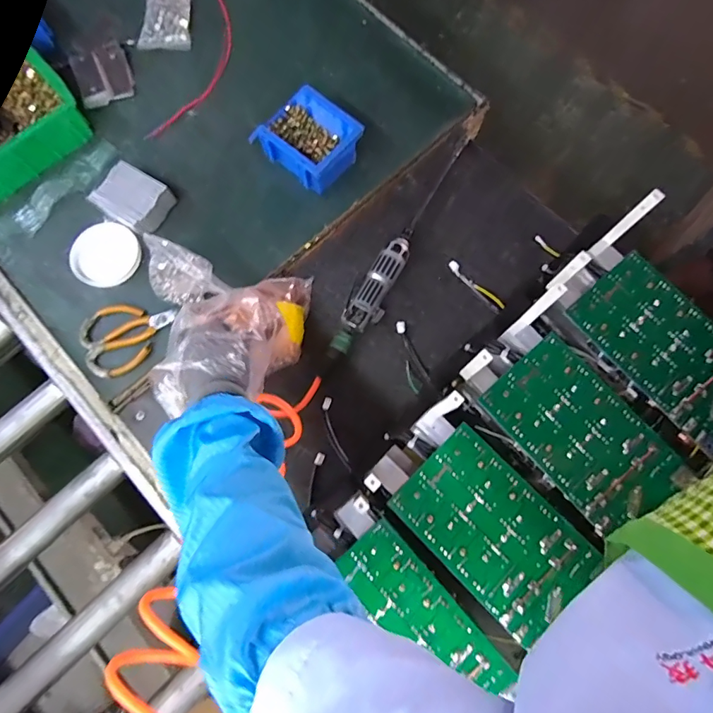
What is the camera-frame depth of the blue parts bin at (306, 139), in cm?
68.3
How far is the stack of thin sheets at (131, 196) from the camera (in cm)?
67.0
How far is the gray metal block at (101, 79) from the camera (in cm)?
73.8
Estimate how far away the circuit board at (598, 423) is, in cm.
49.0
